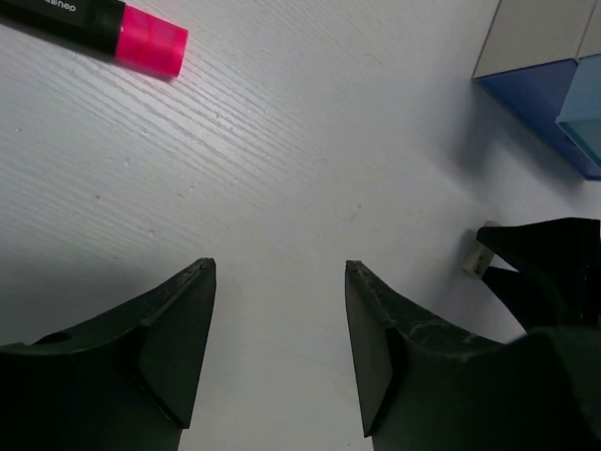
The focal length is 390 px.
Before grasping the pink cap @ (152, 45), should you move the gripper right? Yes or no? No.
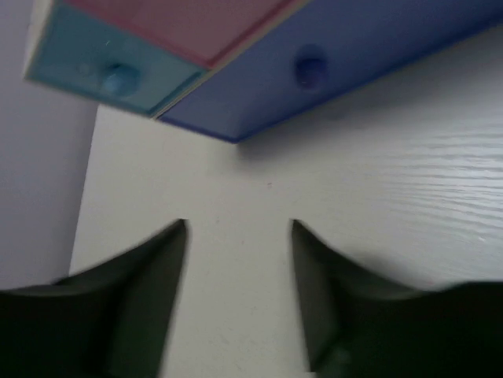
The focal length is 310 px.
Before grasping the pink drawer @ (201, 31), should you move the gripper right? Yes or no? No.
